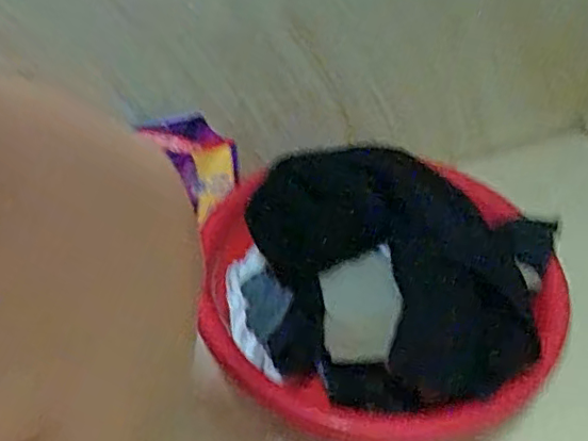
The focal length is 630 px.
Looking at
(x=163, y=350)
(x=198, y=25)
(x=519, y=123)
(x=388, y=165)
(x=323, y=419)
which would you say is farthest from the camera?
(x=519, y=123)

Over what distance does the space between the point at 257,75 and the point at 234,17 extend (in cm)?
8.8

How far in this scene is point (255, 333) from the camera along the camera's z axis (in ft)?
2.134

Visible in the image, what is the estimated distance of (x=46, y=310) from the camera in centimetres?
54.8

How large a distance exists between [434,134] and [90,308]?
0.685 meters

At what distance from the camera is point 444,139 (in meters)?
1.055

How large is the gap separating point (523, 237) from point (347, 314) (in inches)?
7.81

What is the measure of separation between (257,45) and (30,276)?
0.344m

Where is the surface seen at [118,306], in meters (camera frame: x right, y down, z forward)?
(-0.155, 0.076, 0.556)

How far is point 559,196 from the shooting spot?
101.6 centimetres

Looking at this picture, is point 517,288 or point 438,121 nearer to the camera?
point 517,288

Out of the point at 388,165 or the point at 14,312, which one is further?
the point at 388,165

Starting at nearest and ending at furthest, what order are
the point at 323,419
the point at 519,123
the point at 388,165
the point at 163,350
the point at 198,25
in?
the point at 323,419
the point at 163,350
the point at 388,165
the point at 198,25
the point at 519,123

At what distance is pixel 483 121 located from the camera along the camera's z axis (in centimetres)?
97.7

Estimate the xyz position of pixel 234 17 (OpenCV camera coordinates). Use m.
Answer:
(-0.063, -0.217, 0.671)

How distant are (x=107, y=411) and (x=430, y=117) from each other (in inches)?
27.75

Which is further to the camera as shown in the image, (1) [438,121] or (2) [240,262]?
(1) [438,121]

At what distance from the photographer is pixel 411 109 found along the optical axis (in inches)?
40.64

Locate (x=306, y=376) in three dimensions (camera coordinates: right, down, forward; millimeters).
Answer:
(12, 158, 635)

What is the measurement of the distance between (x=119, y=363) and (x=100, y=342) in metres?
0.025

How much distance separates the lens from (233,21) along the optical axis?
67.8cm

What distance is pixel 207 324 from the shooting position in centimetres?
55.2

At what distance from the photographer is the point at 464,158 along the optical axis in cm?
100.9
